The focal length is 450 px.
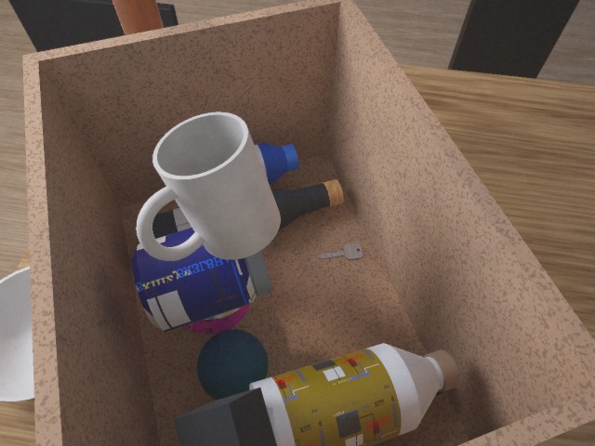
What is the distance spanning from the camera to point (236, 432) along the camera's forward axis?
10.03 inches

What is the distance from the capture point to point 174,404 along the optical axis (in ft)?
1.449

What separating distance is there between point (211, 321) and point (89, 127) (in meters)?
0.230

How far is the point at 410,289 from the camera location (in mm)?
464

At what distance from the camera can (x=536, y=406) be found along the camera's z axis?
1.009 ft

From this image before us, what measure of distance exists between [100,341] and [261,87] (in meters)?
0.298

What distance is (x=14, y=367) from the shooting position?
1.488 ft

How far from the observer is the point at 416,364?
33.6cm

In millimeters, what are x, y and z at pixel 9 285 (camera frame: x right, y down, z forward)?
(-297, 65, 468)

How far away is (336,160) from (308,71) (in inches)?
5.17

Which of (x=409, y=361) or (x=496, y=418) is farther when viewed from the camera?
(x=496, y=418)

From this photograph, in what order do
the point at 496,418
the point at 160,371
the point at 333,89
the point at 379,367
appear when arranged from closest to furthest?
the point at 379,367, the point at 496,418, the point at 160,371, the point at 333,89

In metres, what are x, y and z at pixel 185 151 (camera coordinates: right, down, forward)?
(-0.082, -0.052, 0.332)

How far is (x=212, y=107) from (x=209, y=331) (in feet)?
0.766

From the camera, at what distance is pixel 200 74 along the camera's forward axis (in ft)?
1.470

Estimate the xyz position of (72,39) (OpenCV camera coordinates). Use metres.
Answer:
(-0.803, -0.654, 1.617)

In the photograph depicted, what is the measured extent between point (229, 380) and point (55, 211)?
0.653ft

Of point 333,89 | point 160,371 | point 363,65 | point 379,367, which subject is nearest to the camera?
point 379,367

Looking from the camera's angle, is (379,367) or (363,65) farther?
(363,65)

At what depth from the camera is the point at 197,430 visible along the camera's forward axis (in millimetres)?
264

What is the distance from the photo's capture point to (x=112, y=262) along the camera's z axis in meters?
0.443

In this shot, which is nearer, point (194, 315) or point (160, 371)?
point (194, 315)

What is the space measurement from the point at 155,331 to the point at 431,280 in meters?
0.288
